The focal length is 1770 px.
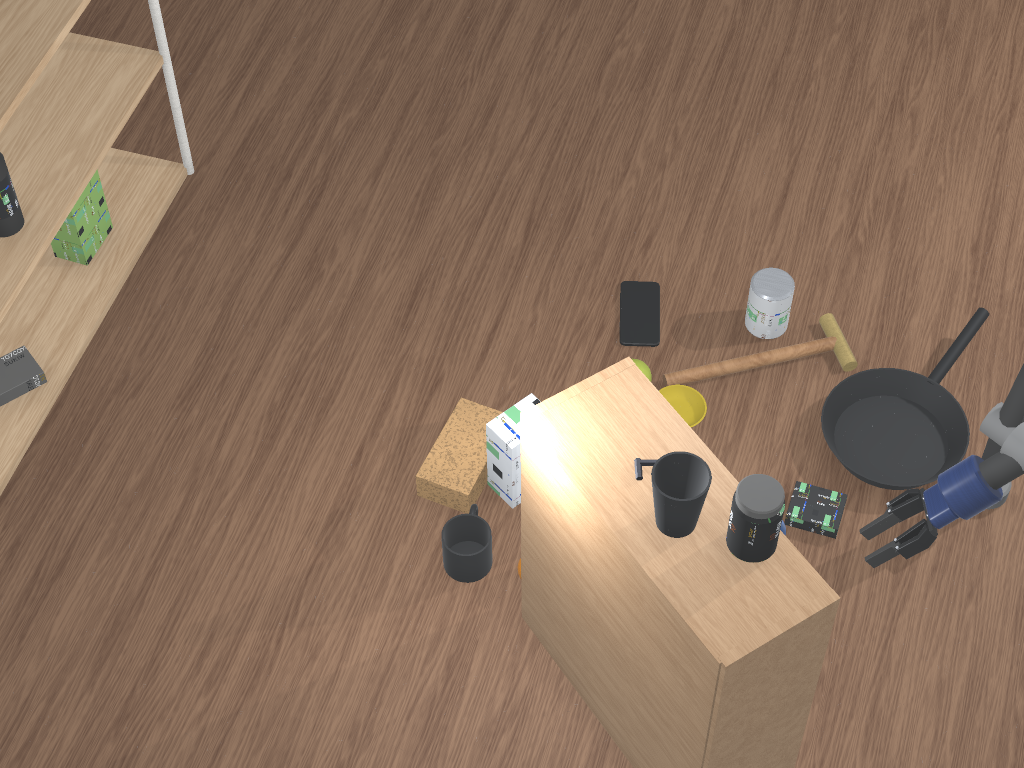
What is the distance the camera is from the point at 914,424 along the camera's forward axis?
2934 millimetres

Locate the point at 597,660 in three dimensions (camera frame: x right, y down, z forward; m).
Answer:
(0.120, 0.389, 2.489)

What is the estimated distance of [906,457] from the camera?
2.893 metres

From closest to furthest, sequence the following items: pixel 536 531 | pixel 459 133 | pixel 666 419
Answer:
pixel 666 419, pixel 536 531, pixel 459 133

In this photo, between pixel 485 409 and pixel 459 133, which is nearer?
pixel 485 409

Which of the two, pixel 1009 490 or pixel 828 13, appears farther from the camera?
pixel 828 13

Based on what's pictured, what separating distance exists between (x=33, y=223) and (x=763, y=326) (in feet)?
4.001

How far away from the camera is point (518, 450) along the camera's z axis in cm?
272.8

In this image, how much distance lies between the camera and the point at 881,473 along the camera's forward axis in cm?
287.4

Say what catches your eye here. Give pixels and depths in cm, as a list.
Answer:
- can (769, 303): 297.3 cm
- pan (899, 421): 293.8 cm

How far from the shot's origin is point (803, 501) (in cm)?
281.4

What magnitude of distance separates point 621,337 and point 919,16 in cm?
104.7

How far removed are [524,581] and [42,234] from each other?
0.950 meters

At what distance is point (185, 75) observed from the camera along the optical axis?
346.8 cm

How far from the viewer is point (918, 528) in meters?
2.499

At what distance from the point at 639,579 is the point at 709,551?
0.094m

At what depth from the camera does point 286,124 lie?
3.383 m

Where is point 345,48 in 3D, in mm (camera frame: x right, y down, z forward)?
(-330, -665, 3513)
